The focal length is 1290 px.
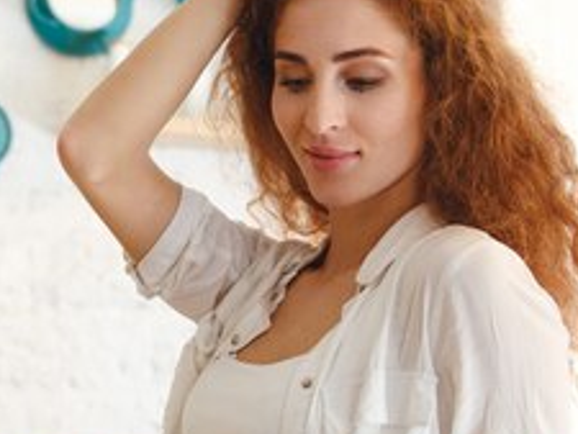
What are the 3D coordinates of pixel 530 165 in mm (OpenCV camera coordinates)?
(228, -48, 1257)

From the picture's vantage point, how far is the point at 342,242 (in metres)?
1.31

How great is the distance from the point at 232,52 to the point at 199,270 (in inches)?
10.0

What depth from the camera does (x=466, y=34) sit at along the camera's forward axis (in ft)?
4.13

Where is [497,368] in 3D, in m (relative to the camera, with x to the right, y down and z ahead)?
(0.16, 0.12, 1.03)

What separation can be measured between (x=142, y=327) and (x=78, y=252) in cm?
28

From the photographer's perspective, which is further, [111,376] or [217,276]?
[111,376]

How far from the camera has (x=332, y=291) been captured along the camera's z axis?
125cm

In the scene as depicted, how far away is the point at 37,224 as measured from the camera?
11.9ft

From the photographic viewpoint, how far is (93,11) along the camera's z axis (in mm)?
3668

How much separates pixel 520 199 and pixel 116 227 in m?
0.44

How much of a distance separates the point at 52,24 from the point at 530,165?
2.59m

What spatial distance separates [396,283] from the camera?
1129mm

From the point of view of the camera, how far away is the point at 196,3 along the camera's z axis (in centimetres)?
140

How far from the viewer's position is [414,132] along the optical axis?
125cm

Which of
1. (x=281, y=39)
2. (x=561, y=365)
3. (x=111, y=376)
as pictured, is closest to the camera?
(x=561, y=365)

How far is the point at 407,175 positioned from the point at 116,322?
2479 mm

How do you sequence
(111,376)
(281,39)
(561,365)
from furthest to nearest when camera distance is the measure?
(111,376) > (281,39) > (561,365)

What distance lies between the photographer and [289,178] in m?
1.51

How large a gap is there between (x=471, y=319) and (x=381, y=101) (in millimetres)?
271

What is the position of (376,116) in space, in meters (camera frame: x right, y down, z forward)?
(0.08, -0.09, 1.22)

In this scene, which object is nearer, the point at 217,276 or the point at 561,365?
the point at 561,365
